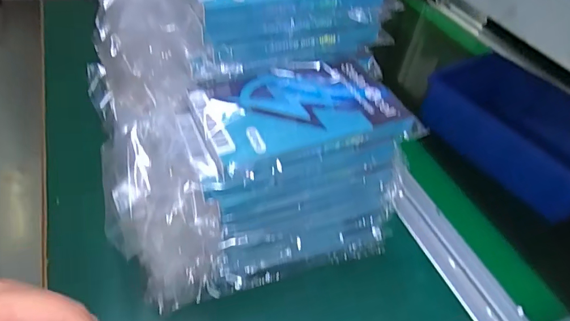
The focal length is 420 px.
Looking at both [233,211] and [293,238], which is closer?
[233,211]

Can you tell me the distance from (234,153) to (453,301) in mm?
220

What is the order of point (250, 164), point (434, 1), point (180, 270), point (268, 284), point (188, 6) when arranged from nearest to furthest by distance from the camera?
point (250, 164), point (188, 6), point (180, 270), point (268, 284), point (434, 1)

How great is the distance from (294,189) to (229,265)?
0.261 feet

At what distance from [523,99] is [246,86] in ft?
1.177

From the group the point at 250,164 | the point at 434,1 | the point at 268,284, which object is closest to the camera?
the point at 250,164

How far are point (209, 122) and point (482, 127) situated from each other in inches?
12.21

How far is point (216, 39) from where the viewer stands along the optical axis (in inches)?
10.45

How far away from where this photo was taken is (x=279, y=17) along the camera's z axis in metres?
0.274

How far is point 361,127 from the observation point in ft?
0.865

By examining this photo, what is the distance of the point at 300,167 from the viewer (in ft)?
0.841

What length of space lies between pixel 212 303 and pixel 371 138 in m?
0.164

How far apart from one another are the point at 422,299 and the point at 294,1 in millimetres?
243

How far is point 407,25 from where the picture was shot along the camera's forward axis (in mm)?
933

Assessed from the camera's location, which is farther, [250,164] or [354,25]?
[354,25]

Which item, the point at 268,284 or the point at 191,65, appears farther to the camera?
the point at 268,284

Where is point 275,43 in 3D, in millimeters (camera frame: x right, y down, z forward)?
(-6, -81, 287)

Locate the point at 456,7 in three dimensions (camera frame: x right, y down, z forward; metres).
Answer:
(0.317, -0.282, 0.768)

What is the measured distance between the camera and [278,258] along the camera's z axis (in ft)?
1.027

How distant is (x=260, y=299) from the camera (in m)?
0.309

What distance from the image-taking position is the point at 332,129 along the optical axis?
26.1 centimetres

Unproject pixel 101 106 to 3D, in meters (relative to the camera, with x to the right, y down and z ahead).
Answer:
(-0.179, -0.052, 0.405)

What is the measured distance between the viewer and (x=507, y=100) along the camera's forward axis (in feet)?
1.589
